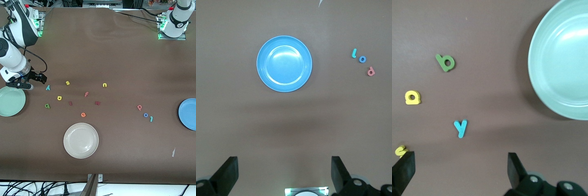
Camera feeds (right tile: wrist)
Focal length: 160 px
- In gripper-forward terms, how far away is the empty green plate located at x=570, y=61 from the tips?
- 4.3in.
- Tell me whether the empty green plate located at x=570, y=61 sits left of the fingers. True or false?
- False.
